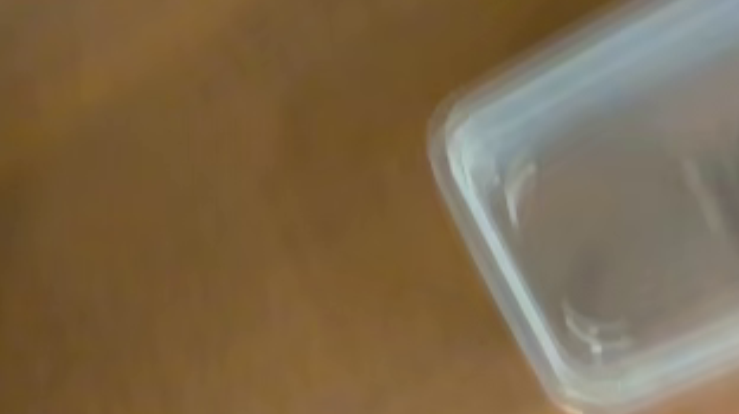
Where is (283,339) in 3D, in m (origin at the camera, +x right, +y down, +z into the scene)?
(-0.049, 0.074, 0.424)

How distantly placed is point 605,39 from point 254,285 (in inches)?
8.92

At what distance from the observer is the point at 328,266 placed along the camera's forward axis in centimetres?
42.2

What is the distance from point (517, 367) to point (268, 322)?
13.7 centimetres

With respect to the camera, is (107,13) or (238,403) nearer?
(238,403)

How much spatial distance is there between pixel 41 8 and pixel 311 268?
25.3 centimetres

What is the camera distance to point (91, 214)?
46.4cm

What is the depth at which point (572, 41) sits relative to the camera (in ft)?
1.327

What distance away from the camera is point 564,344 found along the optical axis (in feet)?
1.271

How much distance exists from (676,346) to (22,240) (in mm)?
383

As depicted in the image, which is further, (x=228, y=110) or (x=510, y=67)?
(x=228, y=110)

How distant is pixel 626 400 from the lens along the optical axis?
14.85 inches

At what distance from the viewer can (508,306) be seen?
1.301ft

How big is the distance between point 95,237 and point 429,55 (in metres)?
0.227

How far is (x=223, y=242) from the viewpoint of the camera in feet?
1.442

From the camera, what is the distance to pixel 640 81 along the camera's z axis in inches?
15.53

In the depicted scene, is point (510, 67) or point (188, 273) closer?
point (510, 67)

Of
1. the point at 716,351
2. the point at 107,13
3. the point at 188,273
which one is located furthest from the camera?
the point at 107,13

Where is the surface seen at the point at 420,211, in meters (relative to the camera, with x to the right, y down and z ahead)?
(0.026, 0.003, 0.414)

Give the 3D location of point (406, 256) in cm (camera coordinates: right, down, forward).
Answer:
(1.9, 2.7, 41.3)

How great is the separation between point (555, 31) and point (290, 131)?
0.151m

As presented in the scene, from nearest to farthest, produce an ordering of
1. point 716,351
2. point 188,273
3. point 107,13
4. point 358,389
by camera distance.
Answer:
point 716,351 → point 358,389 → point 188,273 → point 107,13

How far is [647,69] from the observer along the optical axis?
39.4 cm
